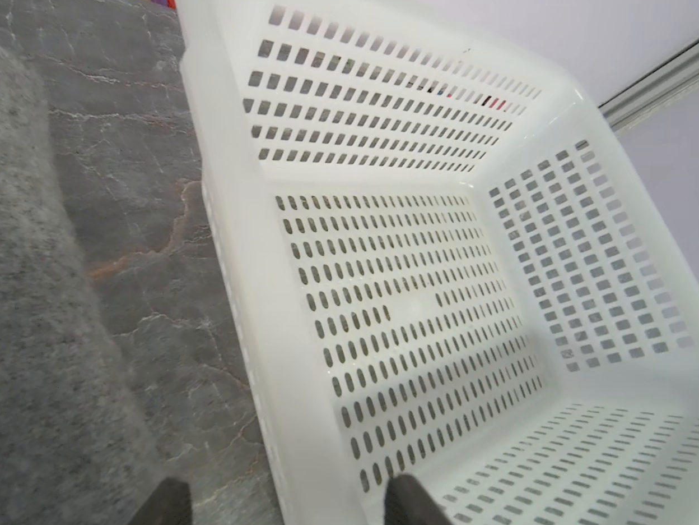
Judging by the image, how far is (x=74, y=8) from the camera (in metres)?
0.205

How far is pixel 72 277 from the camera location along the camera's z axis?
11.6 cm

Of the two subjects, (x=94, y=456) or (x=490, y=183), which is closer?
(x=94, y=456)

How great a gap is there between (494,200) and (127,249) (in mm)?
302

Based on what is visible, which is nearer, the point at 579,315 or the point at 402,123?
the point at 402,123

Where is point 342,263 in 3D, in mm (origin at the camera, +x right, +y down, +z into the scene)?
(-7, 1, 246)

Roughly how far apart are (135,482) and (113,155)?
15.7cm

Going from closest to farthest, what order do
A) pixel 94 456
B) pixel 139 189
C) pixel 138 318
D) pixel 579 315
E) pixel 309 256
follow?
pixel 94 456 < pixel 138 318 < pixel 139 189 < pixel 309 256 < pixel 579 315

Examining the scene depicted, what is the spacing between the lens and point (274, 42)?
0.172 metres

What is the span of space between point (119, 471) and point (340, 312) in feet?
0.481

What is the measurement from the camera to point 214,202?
100mm

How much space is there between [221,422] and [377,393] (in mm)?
95

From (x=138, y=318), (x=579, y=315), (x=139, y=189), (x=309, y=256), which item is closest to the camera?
(x=138, y=318)

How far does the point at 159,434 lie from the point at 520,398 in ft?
0.879

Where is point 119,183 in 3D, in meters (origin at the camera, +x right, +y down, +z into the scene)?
(-0.122, -0.039, 0.182)

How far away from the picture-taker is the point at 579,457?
0.250 meters

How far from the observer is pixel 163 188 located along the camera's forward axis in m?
0.197

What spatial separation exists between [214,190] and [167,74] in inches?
6.97

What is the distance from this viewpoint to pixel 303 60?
0.628ft

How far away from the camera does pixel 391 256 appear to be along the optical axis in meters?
0.279

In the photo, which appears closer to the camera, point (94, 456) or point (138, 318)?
point (94, 456)

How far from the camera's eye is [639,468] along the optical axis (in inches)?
9.19

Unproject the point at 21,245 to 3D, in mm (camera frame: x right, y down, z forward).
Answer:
(-108, -6, 106)
